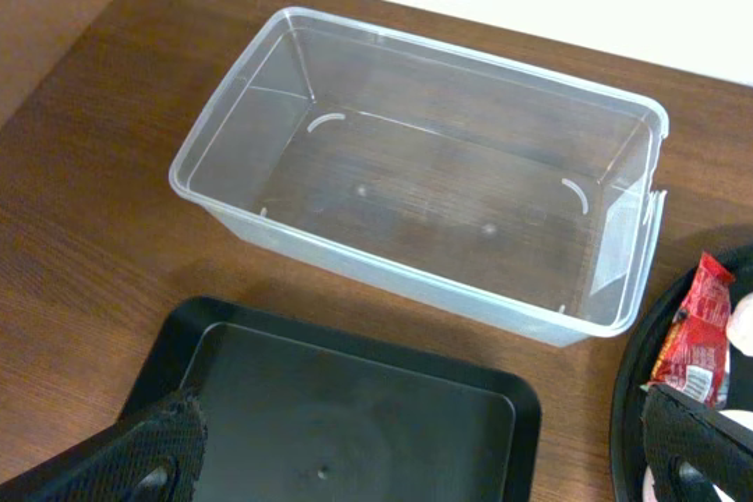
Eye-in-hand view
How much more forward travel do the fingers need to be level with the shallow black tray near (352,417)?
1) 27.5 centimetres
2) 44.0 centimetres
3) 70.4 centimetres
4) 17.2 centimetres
4
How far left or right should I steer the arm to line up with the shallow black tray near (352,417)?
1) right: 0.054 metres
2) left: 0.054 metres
2
